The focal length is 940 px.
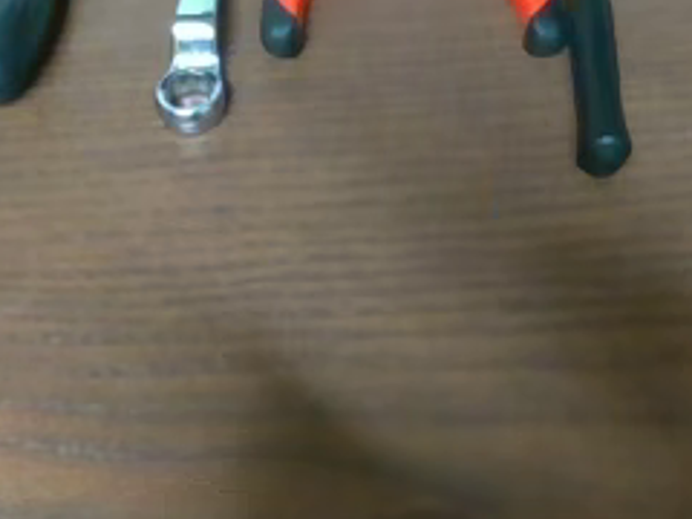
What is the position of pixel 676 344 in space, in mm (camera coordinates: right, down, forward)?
(74, 19, 217)

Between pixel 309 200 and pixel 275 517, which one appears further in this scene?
pixel 309 200

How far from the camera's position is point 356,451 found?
20.6 cm

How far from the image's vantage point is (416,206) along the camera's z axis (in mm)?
236

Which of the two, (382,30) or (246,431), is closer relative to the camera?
(246,431)

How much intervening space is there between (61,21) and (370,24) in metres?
0.09

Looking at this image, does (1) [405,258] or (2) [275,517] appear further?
(1) [405,258]

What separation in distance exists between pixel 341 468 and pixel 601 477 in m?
0.05

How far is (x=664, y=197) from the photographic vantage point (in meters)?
0.24

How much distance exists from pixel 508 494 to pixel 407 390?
0.100 ft

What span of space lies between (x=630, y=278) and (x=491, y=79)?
2.67 inches

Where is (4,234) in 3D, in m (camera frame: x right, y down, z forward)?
(-0.087, -0.006, 0.235)

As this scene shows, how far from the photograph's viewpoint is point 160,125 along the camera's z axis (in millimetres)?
251

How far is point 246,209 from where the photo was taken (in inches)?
9.33

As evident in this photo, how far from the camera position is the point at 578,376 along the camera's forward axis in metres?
0.21

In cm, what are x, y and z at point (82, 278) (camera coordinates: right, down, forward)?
(-6.5, 0.4, 22.8)

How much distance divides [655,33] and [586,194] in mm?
61

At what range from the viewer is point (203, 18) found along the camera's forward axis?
10.13 inches

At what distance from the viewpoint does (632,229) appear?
23.2cm

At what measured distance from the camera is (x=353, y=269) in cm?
22.8

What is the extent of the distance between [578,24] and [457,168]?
54 millimetres

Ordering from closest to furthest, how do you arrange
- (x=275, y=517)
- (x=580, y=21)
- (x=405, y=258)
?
(x=275, y=517)
(x=405, y=258)
(x=580, y=21)

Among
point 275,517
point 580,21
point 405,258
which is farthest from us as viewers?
point 580,21
